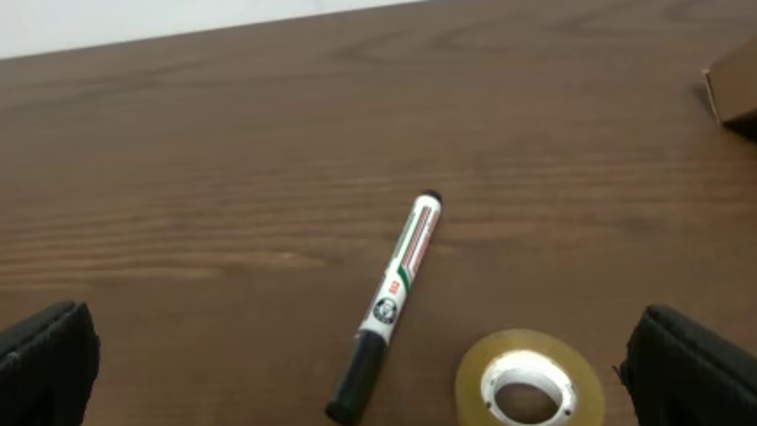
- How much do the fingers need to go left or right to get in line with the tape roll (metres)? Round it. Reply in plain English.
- Maybe 0.07 m to the right.
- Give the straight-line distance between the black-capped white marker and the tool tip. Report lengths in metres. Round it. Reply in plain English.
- It's 0.17 m.
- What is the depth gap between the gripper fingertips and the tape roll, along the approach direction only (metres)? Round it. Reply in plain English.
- About 0.10 m.
